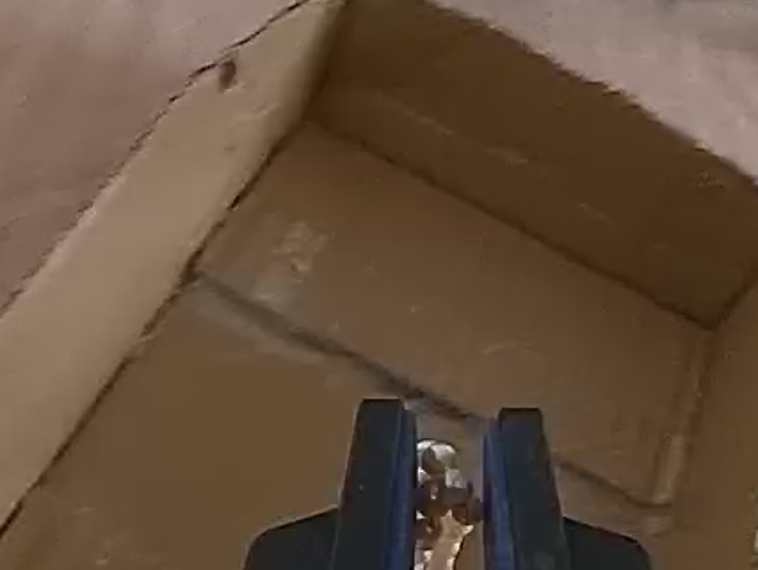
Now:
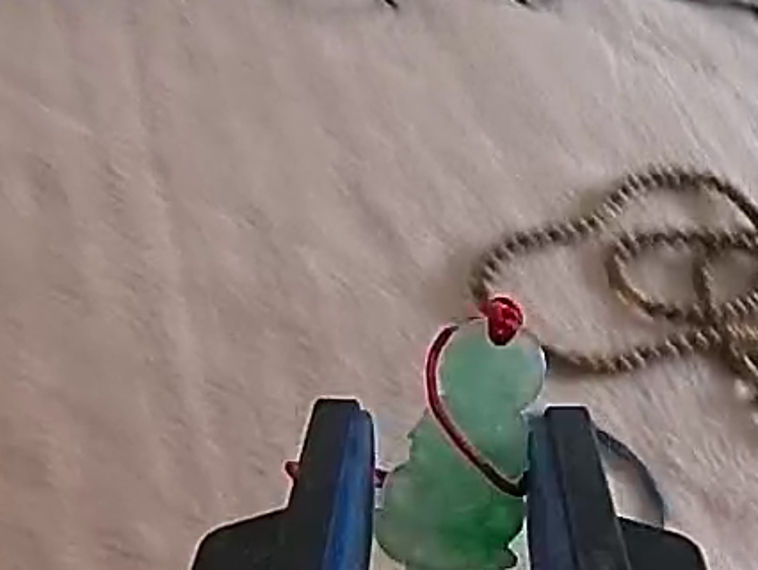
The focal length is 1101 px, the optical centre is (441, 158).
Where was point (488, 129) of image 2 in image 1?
out of view
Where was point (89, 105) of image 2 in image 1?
out of view
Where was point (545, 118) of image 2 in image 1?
out of view
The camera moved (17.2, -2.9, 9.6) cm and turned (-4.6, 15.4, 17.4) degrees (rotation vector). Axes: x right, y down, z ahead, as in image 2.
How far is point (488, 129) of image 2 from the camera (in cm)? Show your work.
Same point in image 1: out of view, so can't triangulate
Estimated depth: about 41.9 cm
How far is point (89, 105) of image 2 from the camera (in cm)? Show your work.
Same point in image 1: out of view, so can't triangulate
Estimated depth: about 36.6 cm
